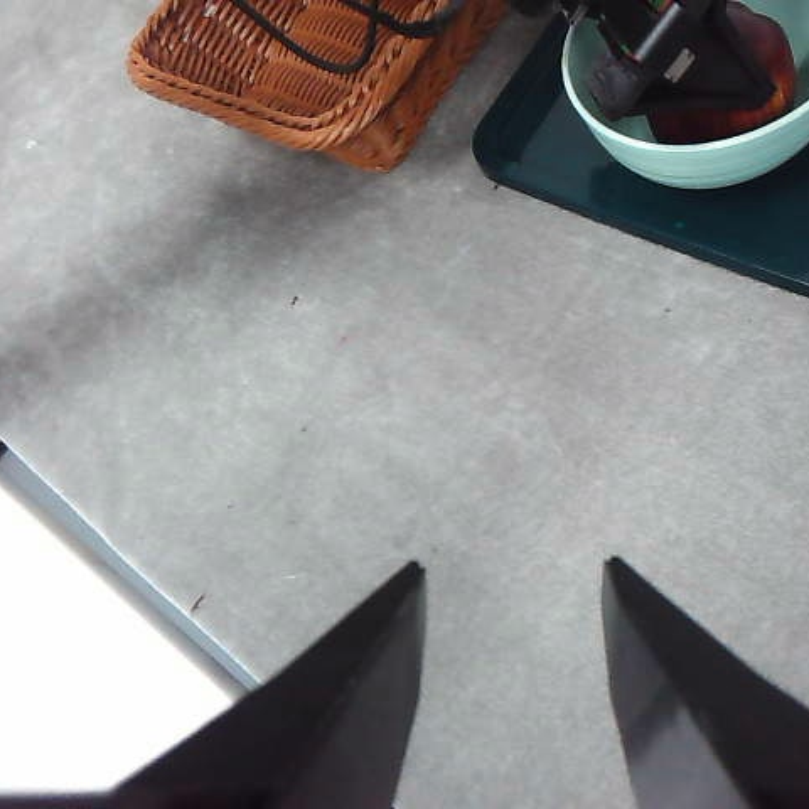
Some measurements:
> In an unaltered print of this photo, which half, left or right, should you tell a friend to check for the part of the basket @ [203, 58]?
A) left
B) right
A) left
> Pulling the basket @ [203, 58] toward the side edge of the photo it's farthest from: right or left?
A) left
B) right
B) right
